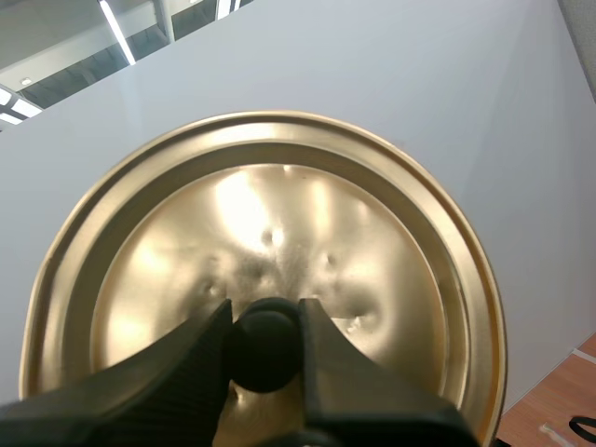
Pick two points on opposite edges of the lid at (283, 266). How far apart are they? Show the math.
Physical span: about 15.9 cm
Opposite edges: (53, 243), (496, 289)
Span in the image = sqrt((496 - 53)^2 + (289 - 243)^2) = 445 px
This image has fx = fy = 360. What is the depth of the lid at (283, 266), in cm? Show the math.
Depth = focal length * physical span / span in the image = 360 * 15.9 / 445 = 12.9 cm
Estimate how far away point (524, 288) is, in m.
0.63
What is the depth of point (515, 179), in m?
0.59
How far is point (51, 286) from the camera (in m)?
0.13
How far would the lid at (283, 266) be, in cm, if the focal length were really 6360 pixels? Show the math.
Depth = focal length * physical span / span in the image = 6360 * 15.9 / 445 = 227.2 cm
